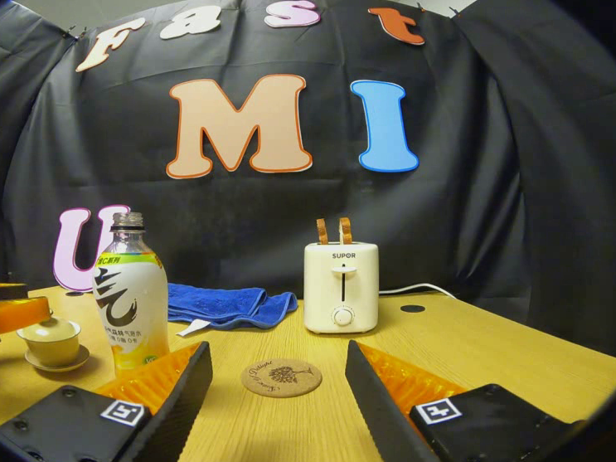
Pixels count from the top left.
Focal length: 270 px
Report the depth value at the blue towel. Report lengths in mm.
About 545 millimeters

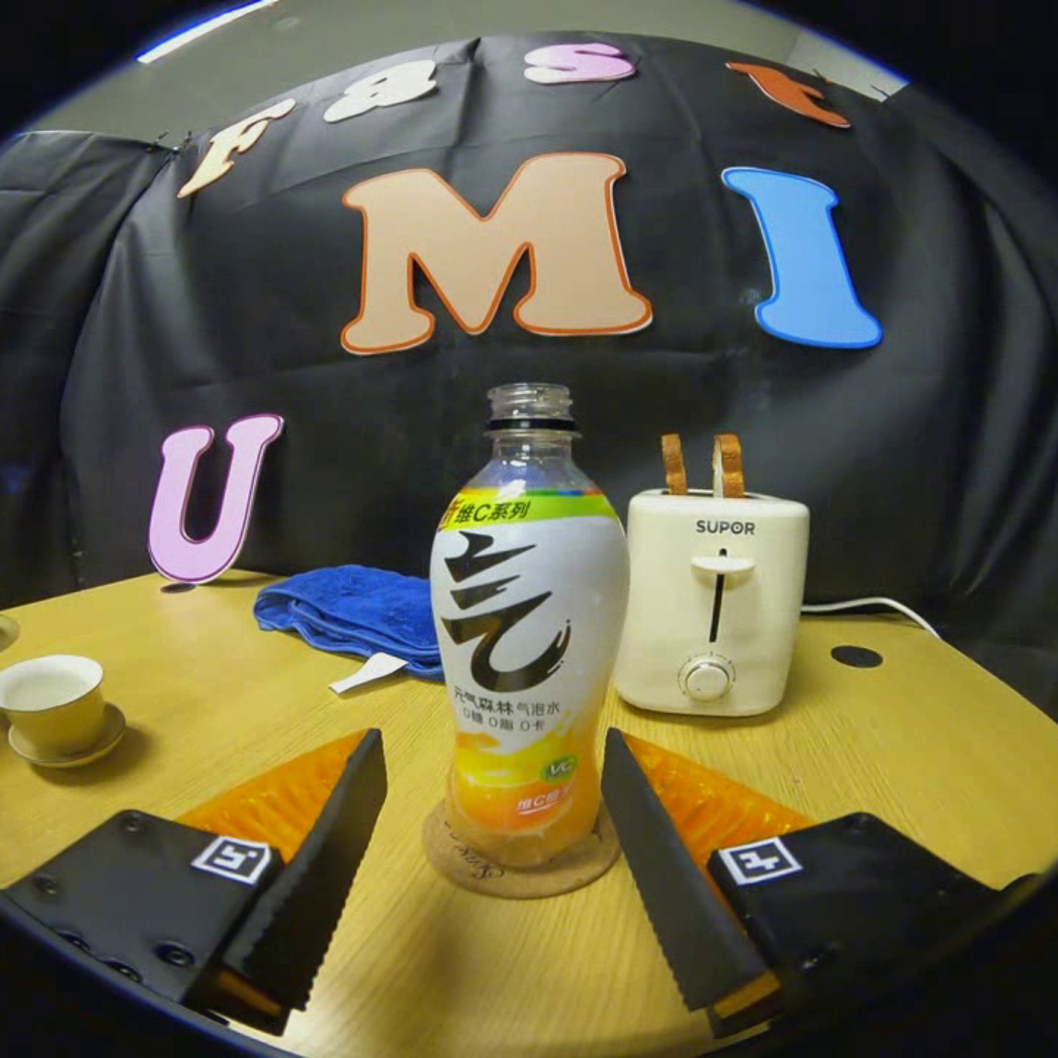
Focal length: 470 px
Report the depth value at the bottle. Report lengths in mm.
About 121 millimeters

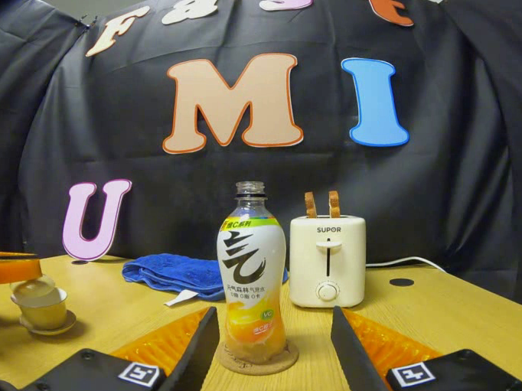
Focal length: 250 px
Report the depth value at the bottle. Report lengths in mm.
About 196 millimeters

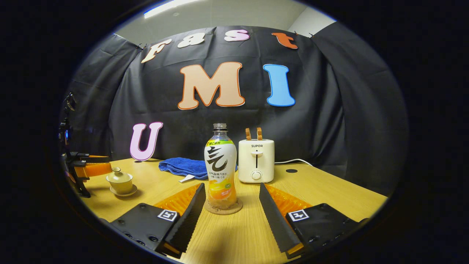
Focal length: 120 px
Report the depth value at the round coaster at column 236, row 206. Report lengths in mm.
About 228 millimeters

